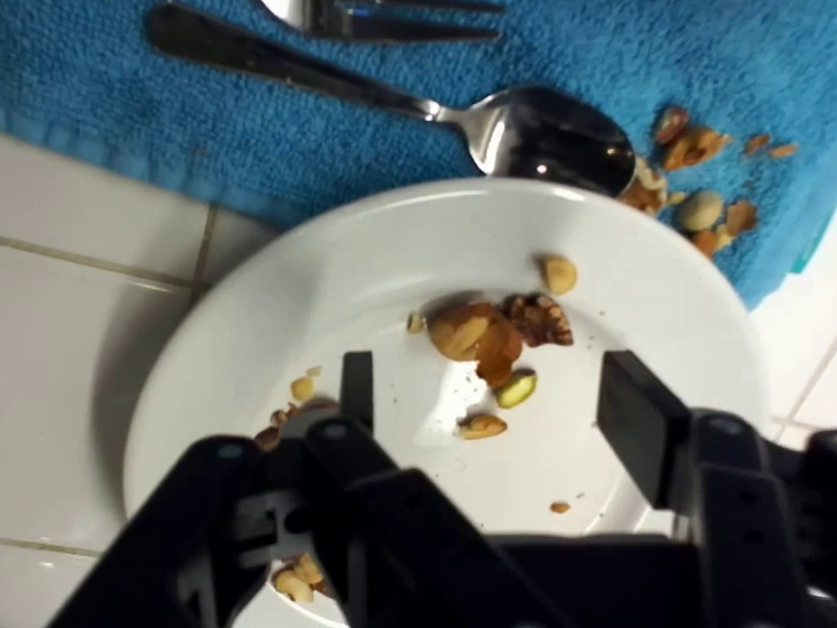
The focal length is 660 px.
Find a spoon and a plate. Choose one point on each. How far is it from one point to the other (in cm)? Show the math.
Spoon: pixel (555, 141), depth ≈ 18.9 cm
Plate: pixel (239, 331), depth ≈ 19.0 cm
Gap in the image plane ≈ 10.5 cm
Depth gap = 19.0 − 18.9 = 0.1 cm
Distance = √(gap in the image plane² + depth gap²) = √(10.5² + 0.1²) = 10.5 cm
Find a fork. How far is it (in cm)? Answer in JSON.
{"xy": [320, 9], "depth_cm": 16.9}
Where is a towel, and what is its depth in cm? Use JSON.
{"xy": [60, 114], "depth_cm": 17.2}
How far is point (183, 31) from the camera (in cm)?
16.8
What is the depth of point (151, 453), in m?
0.204
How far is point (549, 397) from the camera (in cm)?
22.2
